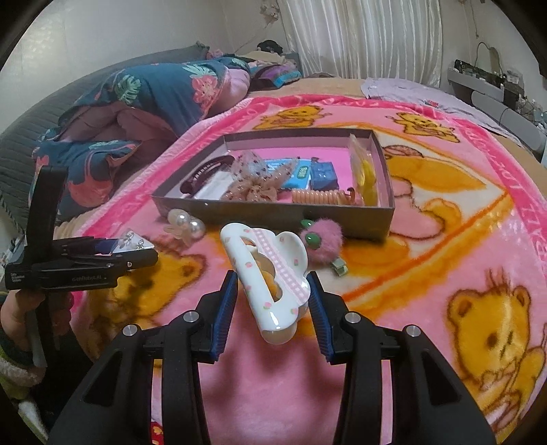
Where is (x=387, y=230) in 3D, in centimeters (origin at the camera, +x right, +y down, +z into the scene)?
(11.0, 0.5, 17.7)

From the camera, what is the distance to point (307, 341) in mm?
130

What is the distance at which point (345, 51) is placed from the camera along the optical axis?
5.788ft

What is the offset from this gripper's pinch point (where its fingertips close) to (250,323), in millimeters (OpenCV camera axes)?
(-17, 39, 18)

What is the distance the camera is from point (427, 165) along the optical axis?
27.0 cm

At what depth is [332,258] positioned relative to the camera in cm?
17.1

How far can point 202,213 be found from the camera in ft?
0.784

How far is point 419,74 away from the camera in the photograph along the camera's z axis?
1.564 metres

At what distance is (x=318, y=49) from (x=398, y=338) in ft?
9.572

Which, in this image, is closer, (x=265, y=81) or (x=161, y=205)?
(x=161, y=205)

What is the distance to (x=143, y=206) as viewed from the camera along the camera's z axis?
1.072ft

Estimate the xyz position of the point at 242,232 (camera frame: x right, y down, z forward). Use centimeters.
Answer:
(-1.7, 0.5, 12.8)

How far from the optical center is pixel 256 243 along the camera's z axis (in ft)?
0.397

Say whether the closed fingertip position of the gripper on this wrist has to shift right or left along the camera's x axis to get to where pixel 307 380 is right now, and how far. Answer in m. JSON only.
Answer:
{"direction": "right", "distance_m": 0.023}

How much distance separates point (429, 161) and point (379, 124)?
0.193 meters

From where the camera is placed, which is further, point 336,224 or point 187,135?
point 187,135

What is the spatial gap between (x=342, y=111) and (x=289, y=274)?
0.580m

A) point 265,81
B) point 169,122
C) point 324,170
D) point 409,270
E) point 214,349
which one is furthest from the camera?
point 265,81

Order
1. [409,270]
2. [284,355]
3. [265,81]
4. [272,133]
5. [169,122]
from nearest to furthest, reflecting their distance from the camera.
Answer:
[284,355], [409,270], [272,133], [169,122], [265,81]

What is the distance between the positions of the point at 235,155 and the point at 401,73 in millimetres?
2738

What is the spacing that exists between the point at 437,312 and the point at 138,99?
71.9 centimetres

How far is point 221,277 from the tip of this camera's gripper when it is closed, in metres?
0.074

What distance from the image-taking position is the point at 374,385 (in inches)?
1.61

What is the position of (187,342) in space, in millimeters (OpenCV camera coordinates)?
(-29, 41, 61)

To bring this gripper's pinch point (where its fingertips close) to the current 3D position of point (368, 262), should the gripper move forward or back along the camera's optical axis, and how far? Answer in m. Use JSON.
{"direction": "forward", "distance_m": 0.044}

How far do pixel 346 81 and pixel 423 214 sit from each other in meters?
1.360

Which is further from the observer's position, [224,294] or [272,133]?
[272,133]
